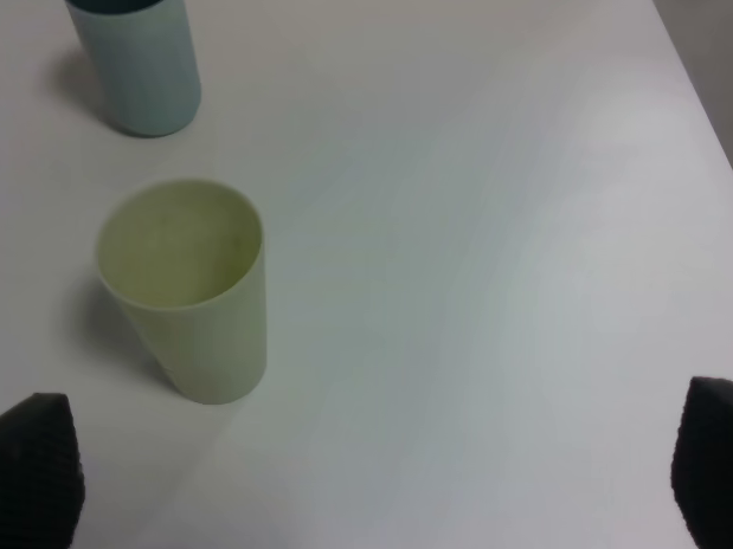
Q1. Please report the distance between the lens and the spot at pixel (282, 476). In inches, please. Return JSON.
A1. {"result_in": 14.9}

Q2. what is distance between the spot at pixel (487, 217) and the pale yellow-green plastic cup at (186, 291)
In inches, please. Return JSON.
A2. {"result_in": 8.3}

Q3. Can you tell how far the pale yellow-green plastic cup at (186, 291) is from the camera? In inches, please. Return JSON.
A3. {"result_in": 15.2}

